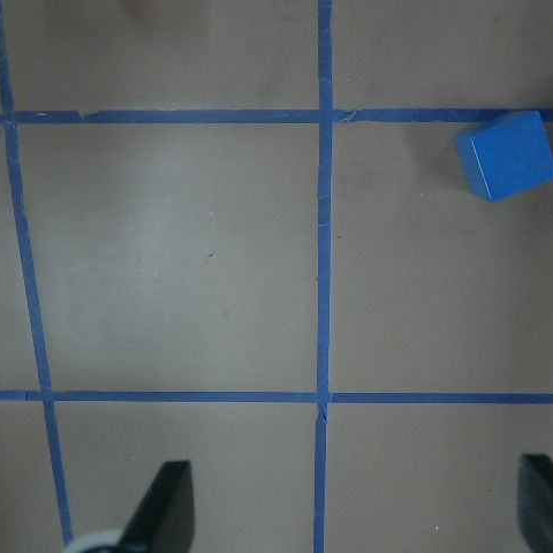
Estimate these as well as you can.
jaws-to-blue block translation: Right by 12.1 cm; up by 11.7 cm; forward by 22.2 cm
